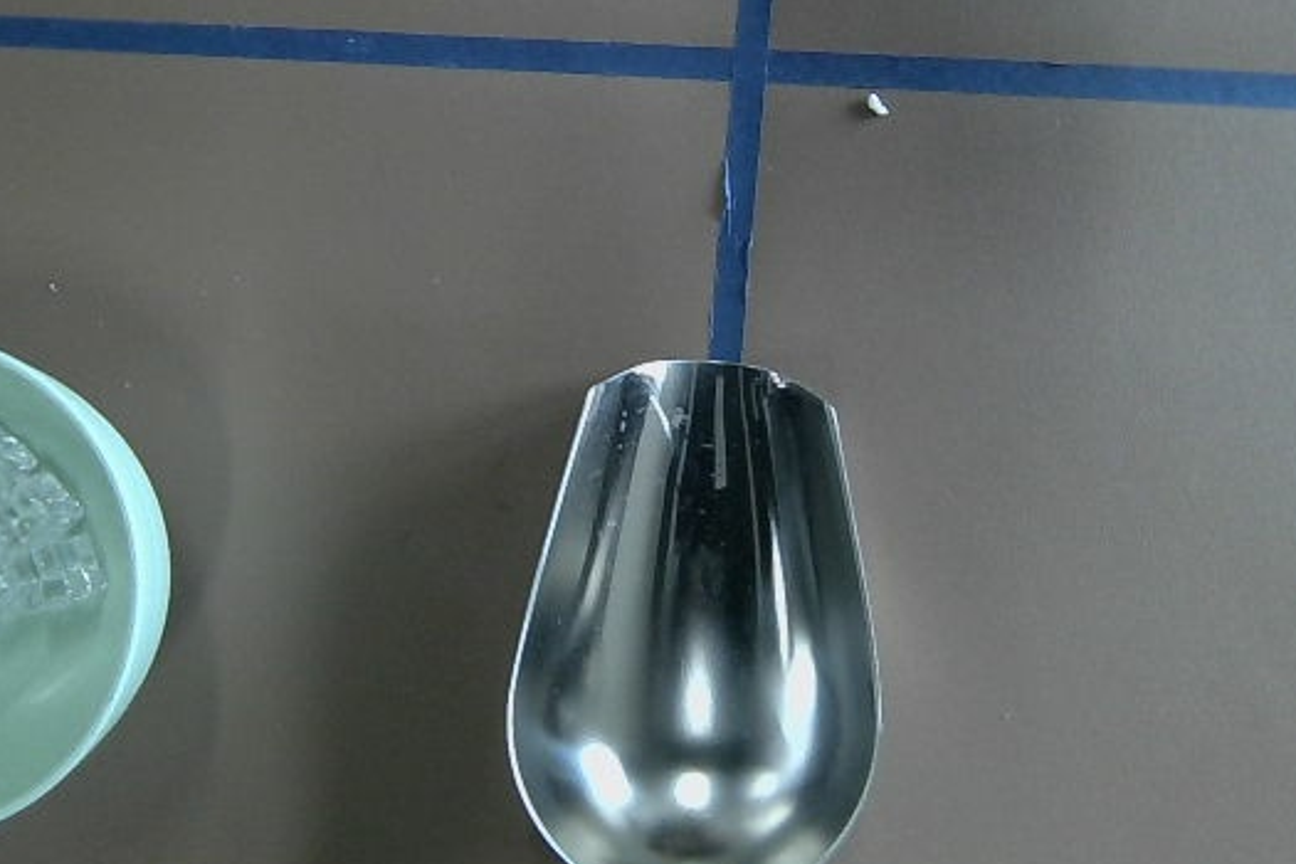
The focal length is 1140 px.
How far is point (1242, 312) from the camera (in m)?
0.330
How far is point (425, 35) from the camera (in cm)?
35.4
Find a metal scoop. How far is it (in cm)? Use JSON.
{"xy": [697, 685], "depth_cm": 30.5}
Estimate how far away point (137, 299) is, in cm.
36.1
